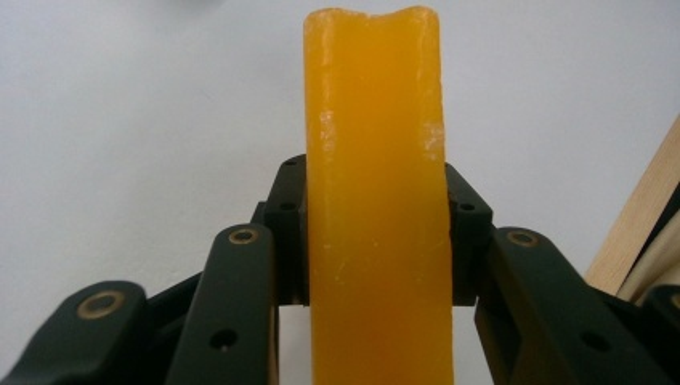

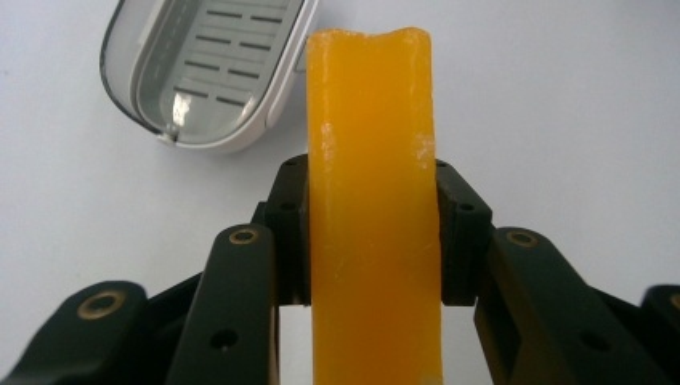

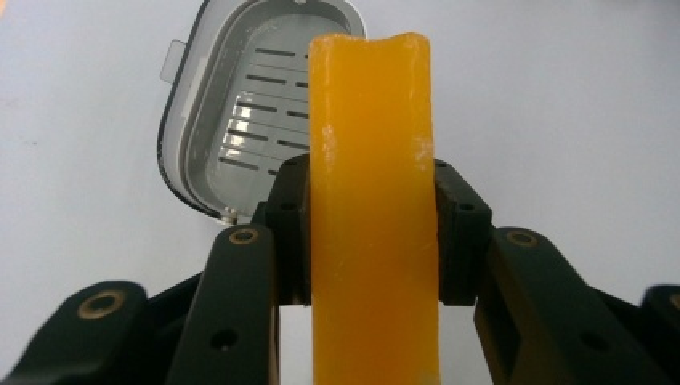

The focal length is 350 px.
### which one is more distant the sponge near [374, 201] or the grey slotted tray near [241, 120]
grey slotted tray

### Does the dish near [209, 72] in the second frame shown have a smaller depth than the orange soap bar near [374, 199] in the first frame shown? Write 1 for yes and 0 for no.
0

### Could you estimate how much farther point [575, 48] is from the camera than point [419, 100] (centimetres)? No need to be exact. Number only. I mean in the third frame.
13

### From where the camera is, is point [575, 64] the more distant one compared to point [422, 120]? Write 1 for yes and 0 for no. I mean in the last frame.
1

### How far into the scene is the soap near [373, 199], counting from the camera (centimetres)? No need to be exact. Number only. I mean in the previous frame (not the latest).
9

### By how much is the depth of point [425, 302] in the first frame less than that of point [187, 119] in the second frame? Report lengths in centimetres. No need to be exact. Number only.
10

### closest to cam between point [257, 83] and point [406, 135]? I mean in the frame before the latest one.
point [406, 135]

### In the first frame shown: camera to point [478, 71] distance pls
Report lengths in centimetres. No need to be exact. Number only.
20

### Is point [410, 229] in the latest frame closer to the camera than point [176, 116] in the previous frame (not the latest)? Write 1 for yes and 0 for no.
1

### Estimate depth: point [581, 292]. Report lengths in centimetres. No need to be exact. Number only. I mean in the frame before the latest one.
6

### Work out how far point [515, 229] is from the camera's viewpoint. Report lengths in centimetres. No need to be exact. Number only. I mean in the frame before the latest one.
8

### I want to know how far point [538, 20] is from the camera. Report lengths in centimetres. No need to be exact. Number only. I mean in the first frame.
21

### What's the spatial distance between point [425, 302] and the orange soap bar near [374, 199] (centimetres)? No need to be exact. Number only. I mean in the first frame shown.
3

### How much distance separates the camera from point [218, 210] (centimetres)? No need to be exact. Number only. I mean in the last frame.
17

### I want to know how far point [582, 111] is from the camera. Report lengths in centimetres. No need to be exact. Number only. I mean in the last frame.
22

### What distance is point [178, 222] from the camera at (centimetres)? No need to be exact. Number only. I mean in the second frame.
21

